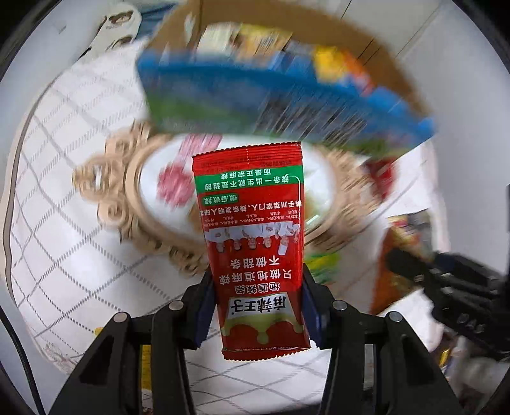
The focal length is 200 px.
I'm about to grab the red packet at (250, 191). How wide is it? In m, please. Best guess: 0.046 m.
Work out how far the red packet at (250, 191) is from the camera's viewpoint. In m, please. Around 0.086 m.
